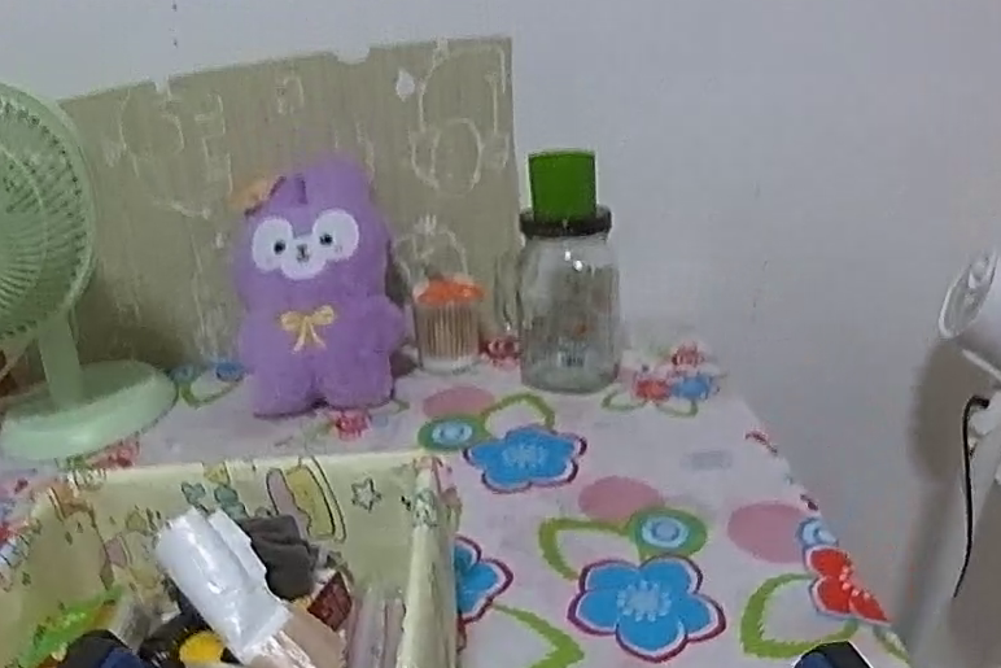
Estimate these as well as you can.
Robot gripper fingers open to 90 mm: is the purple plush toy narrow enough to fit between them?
no
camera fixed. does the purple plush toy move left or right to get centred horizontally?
right
